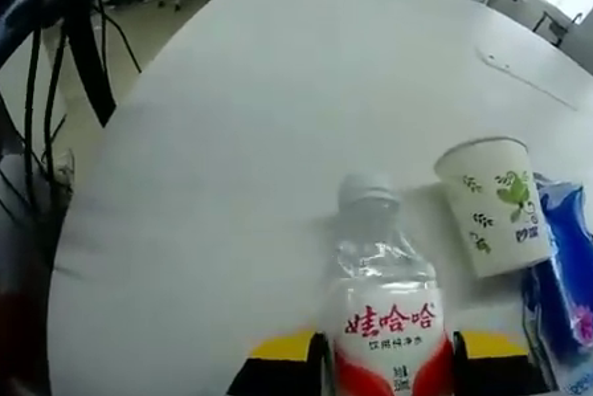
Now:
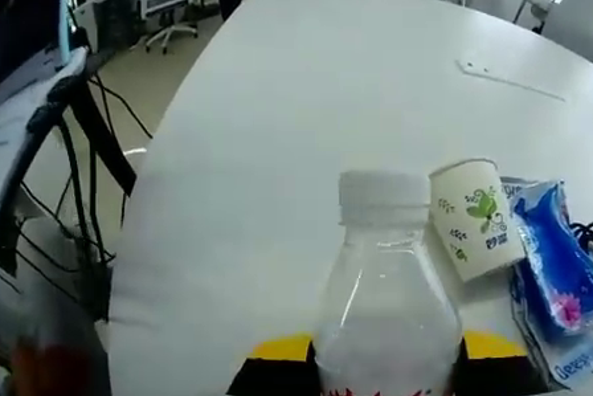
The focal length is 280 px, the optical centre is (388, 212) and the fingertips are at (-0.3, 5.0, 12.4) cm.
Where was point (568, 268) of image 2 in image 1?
[587, 278]
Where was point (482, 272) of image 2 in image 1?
[504, 268]
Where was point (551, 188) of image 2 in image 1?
[574, 190]
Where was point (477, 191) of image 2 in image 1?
[509, 173]
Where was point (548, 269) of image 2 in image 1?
[567, 277]
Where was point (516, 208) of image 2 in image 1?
[541, 204]
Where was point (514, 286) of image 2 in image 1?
[528, 292]
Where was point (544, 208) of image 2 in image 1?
[566, 210]
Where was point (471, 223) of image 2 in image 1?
[501, 208]
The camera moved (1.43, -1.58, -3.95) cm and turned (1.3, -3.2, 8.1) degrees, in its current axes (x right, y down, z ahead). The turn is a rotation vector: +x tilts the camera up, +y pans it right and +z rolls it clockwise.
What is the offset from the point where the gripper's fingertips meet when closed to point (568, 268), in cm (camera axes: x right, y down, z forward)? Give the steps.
Match in image 1: (587, 278)
Lens distortion: too large to triangulate
Depth ~ 20.2 cm
Right of the camera ~ 15.6 cm
Down from the camera ~ 4.8 cm
From the fingertips = (right, down, depth) - fingertips = (15.6, 4.8, 20.2) - (-0.3, 5.0, 12.4) = (15.9, -0.2, 7.8) cm
Between the fingers? no
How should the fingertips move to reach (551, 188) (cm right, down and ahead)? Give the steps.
Match in image 1: (574, 190)
Lens distortion: too large to triangulate
Depth ~ 23.5 cm
Right of the camera ~ 15.6 cm
Down from the camera ~ -2.3 cm
From the fingertips = (right, down, depth) - fingertips = (15.6, -2.3, 23.5) - (-0.3, 5.0, 12.4) = (15.9, -7.3, 11.1) cm
Between the fingers? no
